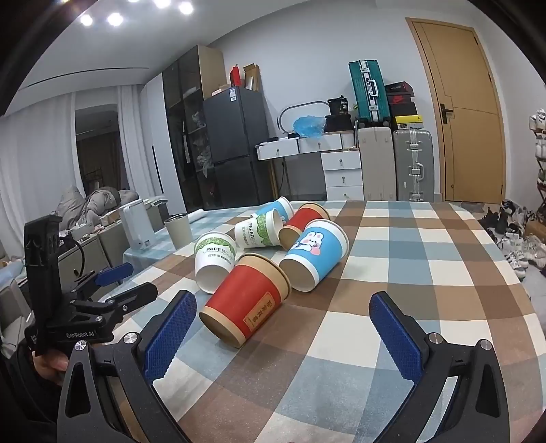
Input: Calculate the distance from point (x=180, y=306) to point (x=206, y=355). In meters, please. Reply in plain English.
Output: The distance from point (x=180, y=306) to point (x=206, y=355) is 0.140 m.
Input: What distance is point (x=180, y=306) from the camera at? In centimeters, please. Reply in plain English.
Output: From the lens, point (x=180, y=306) is about 9.3 cm away.
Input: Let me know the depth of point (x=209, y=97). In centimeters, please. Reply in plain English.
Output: Measured from the camera, point (x=209, y=97) is 278.4 cm away.
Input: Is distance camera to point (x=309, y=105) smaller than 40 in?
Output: No
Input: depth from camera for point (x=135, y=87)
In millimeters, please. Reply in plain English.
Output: Along the camera's viewing axis, point (x=135, y=87) is 2891 mm out.
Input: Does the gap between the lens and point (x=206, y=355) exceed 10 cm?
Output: Yes
